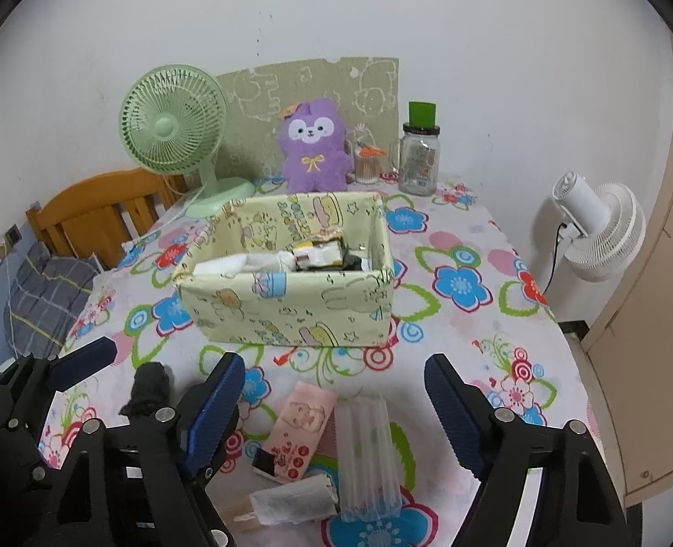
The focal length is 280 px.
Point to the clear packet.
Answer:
(368, 454)

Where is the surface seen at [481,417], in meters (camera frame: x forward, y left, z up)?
(0.069, -0.044, -0.044)

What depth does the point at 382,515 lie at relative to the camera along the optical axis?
14.3 cm

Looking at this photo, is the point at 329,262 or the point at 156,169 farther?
the point at 156,169

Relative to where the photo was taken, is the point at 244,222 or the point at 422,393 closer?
the point at 422,393

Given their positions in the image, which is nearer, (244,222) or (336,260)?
(336,260)

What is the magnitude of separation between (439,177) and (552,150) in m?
0.364

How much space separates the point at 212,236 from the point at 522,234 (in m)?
0.829

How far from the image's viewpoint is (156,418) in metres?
0.065

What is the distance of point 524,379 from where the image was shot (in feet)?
0.731

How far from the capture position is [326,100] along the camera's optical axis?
52.3 centimetres

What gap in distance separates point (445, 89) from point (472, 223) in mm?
330

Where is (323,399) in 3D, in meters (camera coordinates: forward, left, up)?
(0.228, 0.011, -0.109)

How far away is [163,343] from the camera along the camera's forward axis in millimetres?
287

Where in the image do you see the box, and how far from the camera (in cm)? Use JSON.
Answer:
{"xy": [290, 308], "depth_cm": 23.3}

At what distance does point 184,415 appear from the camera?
0.228 feet

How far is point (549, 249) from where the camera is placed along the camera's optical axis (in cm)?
73.6

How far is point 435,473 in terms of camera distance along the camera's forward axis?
0.564 feet

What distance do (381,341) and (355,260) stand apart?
10.0 cm
